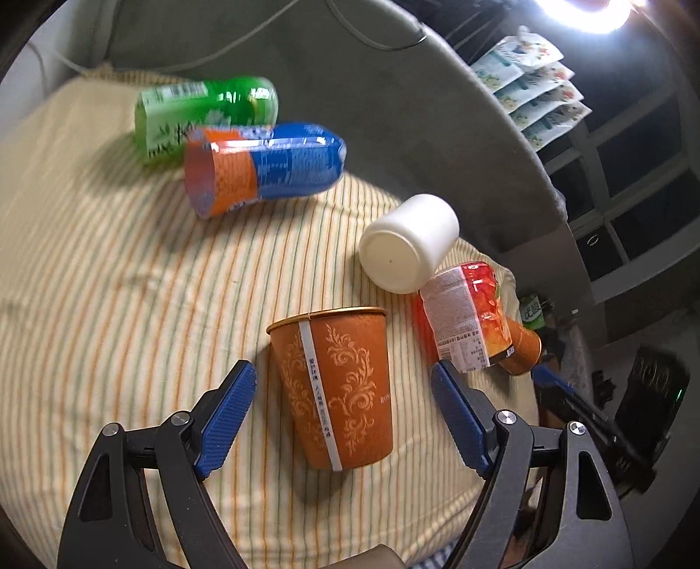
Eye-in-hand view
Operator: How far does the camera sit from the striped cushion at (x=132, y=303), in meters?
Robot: 0.126m
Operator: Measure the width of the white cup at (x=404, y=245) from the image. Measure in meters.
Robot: 0.061m
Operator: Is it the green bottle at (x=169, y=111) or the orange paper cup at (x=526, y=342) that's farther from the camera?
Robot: The orange paper cup
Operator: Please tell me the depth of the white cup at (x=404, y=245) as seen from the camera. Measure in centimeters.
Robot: 20.7cm
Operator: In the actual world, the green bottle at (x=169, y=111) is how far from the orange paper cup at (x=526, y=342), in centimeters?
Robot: 44.3cm
